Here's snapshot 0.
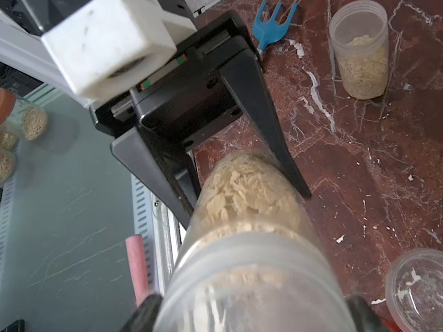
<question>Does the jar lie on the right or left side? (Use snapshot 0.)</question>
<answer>Right</answer>
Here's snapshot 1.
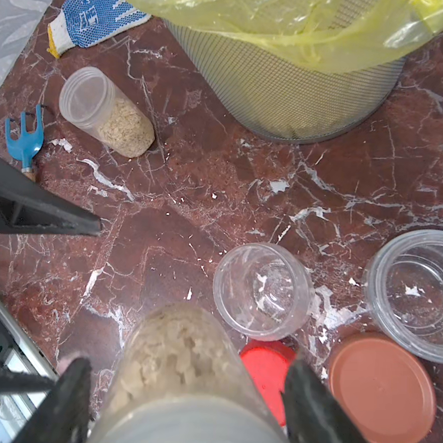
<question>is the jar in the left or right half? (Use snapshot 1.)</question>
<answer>Left</answer>
